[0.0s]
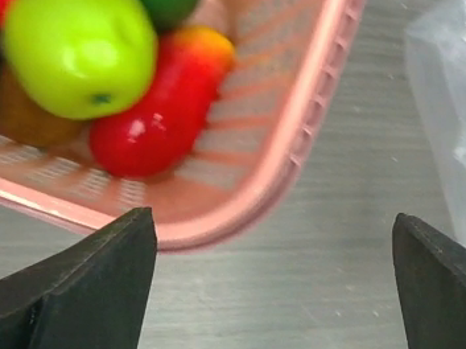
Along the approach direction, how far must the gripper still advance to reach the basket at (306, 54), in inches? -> Roughly 4.1 in
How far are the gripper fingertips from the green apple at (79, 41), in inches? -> Roughly 6.5 in
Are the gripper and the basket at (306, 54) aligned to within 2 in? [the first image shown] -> Yes
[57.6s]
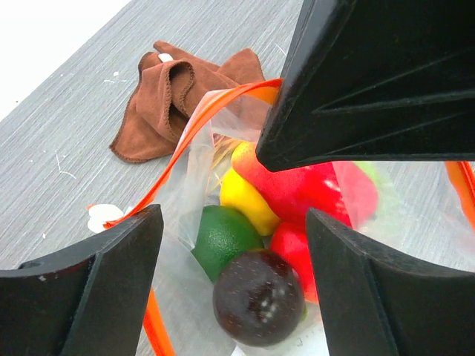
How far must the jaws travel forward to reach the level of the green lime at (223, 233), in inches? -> Roughly 1.5 in
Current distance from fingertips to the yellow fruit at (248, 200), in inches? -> Roughly 4.3 in
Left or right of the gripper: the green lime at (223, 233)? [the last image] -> Left
